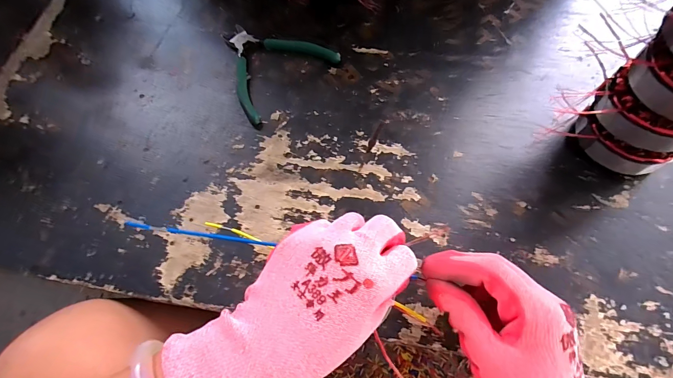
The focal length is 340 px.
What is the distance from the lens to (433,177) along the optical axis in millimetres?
351

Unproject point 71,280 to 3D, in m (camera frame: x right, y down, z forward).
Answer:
(-0.249, 0.086, 0.321)

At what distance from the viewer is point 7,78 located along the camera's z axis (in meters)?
0.423

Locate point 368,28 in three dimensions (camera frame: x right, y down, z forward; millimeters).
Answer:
(42, -212, 442)

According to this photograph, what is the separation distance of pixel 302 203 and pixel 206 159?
121mm

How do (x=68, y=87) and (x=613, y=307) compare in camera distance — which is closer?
(x=613, y=307)

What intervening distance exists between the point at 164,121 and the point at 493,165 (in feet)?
1.218

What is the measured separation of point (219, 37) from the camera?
1.429ft

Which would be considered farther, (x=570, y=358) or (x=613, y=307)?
(x=613, y=307)

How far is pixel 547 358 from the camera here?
0.190 metres

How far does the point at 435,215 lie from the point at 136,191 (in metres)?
0.311

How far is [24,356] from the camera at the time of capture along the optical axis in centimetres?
25.2

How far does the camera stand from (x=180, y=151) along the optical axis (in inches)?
14.81

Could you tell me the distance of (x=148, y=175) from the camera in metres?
0.365

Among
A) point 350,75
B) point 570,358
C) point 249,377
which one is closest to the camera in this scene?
point 249,377

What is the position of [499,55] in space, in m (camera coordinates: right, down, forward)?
(0.202, -0.165, 0.413)

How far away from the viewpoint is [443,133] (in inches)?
14.72

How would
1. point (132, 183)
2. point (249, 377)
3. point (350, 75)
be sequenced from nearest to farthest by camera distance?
point (249, 377) → point (132, 183) → point (350, 75)

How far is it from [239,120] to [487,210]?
0.940ft

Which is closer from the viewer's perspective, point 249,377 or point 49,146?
point 249,377

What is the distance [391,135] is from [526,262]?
0.600ft

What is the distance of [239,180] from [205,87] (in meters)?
0.135

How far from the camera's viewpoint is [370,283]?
187mm
